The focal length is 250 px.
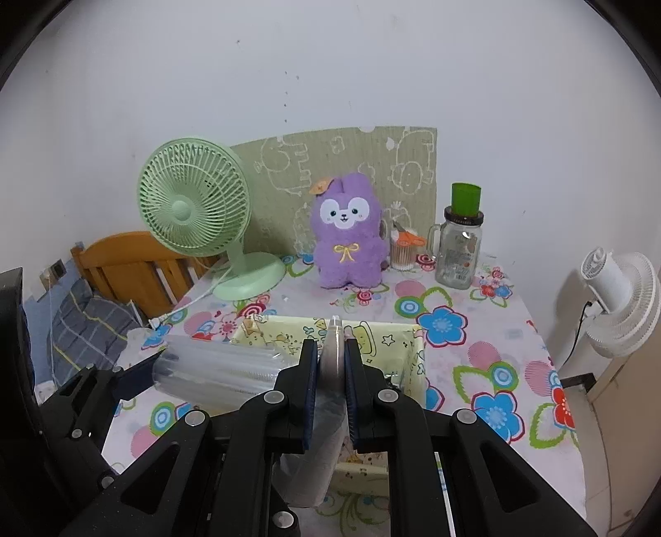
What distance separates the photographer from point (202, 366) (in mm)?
132

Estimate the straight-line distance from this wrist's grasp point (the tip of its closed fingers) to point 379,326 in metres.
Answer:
0.128

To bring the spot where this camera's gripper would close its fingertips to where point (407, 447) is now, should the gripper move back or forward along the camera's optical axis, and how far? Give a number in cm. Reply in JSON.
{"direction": "back", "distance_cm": 7.4}

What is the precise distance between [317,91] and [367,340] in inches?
18.05

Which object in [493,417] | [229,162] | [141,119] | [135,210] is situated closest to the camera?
[493,417]

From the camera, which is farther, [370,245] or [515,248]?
[515,248]

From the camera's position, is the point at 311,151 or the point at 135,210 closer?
the point at 311,151

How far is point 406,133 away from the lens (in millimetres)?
414

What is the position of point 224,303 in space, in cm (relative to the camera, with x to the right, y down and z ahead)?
(-20.7, 4.1, 47.4)

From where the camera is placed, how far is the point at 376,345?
257 millimetres

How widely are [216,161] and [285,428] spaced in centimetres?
36.0

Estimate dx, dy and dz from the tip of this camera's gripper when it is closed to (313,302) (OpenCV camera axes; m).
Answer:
(-0.027, -0.003, 0.321)

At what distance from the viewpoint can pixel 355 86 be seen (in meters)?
0.377

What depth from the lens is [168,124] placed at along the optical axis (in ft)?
1.493

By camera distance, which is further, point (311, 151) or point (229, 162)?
point (311, 151)

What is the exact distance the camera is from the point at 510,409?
0.221 metres

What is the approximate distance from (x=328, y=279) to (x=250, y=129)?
1.193 feet

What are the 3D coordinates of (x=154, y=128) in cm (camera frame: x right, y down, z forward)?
(-46.0, -40.9, 45.9)

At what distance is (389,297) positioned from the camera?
43.4 centimetres

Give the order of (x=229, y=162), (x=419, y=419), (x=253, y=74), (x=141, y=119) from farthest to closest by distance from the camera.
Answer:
(x=141, y=119), (x=253, y=74), (x=229, y=162), (x=419, y=419)

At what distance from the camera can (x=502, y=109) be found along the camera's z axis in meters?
0.330

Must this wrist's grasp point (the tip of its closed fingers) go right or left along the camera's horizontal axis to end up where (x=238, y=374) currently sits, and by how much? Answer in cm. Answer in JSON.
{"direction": "left", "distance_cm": 5.1}

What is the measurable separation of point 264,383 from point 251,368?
0.039 ft

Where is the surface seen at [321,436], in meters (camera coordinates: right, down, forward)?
(-0.003, 0.069, 0.100)

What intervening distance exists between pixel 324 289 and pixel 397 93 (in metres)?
0.410

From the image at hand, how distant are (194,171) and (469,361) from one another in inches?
18.54

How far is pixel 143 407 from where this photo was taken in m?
0.273
